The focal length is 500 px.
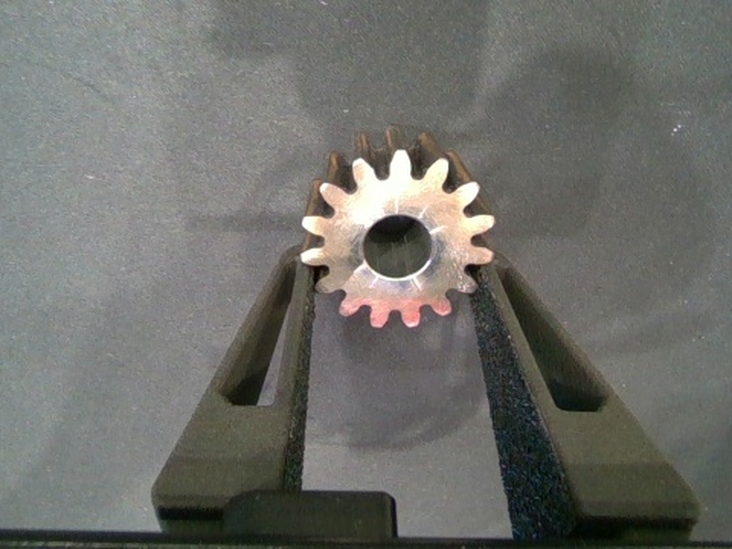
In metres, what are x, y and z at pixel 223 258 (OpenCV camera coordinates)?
(-0.040, -0.004, 0.137)

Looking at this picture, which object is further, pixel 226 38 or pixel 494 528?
pixel 494 528

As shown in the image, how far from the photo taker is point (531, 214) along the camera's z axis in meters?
0.133

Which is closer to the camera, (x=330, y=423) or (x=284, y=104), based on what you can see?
(x=284, y=104)

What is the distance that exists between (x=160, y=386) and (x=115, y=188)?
0.070 meters

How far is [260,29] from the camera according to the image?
10.8 cm

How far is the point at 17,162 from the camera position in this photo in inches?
4.77

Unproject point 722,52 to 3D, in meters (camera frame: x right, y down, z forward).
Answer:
(0.081, -0.051, 0.114)

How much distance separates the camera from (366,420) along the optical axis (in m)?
0.172

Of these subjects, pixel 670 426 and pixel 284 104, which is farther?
pixel 670 426

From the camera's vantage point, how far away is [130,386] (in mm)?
161

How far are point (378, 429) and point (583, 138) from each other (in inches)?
4.44

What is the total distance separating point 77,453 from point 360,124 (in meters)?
0.158

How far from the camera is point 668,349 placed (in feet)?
0.523

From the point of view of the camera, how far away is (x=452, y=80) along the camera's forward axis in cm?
11.5

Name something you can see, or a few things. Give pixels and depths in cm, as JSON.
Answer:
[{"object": "smaller gear", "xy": [397, 243], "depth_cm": 12.5}]

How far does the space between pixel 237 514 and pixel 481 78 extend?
10.2 centimetres

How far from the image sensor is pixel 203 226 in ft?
0.433
